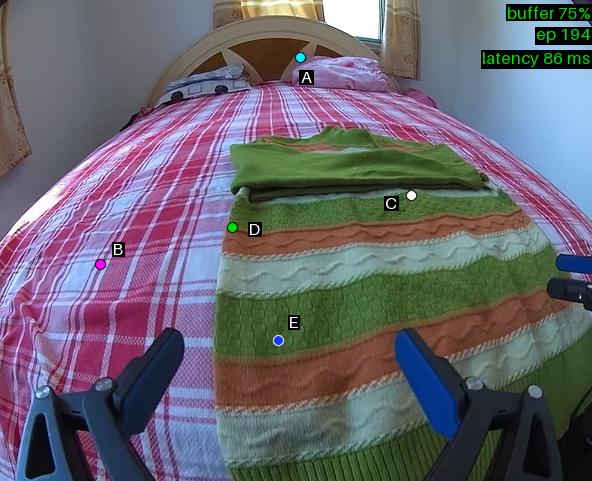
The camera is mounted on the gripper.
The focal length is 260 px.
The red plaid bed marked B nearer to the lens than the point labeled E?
Nope.

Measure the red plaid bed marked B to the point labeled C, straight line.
35.7 cm.

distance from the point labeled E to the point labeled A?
183.5 cm.

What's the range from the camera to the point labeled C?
26.9 cm.

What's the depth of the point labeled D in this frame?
23.4 cm.

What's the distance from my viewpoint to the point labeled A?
142.1 cm.

